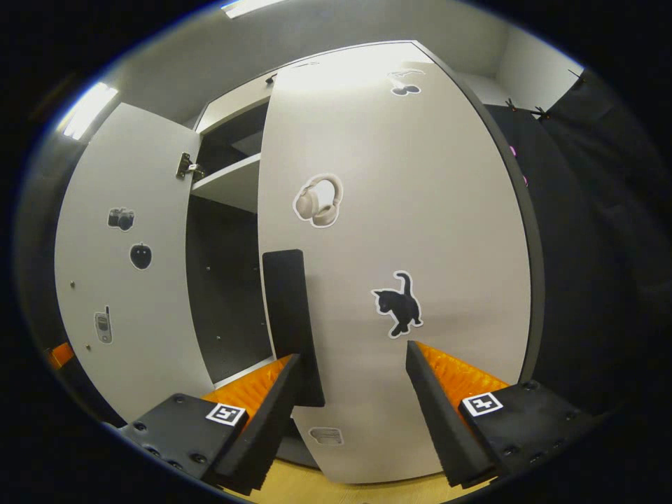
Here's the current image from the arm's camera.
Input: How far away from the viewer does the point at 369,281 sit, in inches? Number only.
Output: 7.0
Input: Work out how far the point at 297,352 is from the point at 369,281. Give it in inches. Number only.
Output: 3.5
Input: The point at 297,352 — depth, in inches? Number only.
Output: 6.1
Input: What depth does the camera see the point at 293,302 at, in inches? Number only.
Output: 6.4
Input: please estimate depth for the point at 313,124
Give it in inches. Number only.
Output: 8.4
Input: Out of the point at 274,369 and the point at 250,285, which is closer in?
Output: point at 274,369
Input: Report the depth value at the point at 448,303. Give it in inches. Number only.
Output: 6.3
